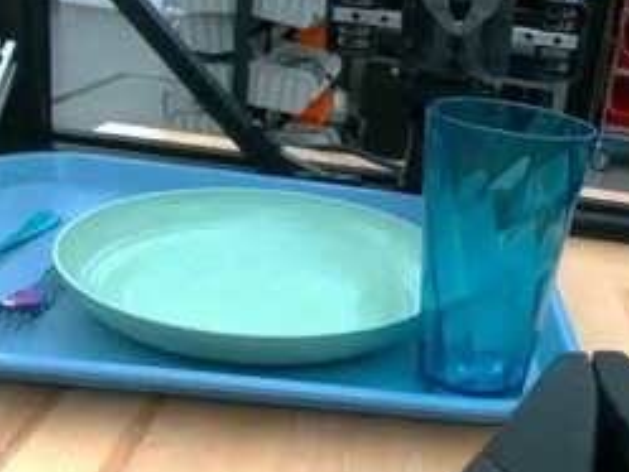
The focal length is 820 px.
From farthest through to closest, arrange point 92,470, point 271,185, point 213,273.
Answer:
point 271,185 → point 213,273 → point 92,470

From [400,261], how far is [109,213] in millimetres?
193

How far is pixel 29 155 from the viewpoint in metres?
0.723

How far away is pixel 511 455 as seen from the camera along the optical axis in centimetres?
7.1

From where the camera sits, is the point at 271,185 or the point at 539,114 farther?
the point at 271,185

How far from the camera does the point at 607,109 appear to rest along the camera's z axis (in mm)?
4000

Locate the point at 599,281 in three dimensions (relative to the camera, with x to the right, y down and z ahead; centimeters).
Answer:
(22.3, 3.6, 61.1)

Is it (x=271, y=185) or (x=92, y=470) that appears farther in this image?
(x=271, y=185)

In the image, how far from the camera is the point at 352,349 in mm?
453

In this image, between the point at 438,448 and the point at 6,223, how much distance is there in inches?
14.77

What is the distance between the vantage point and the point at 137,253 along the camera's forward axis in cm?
56.4

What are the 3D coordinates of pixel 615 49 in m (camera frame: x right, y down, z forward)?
(1.499, -0.944, 3.888)

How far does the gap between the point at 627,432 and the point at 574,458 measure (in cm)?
1.0

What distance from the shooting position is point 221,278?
1.846 feet

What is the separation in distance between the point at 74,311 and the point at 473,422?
0.789 ft

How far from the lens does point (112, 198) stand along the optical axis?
0.704 m

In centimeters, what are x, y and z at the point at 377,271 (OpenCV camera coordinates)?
(4.6, 2.5, 57.3)

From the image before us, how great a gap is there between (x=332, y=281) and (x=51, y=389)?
7.78 inches

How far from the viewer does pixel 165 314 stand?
1.664ft

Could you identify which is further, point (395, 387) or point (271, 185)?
point (271, 185)

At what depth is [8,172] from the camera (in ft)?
2.312

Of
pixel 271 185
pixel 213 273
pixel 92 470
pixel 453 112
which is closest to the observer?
pixel 92 470
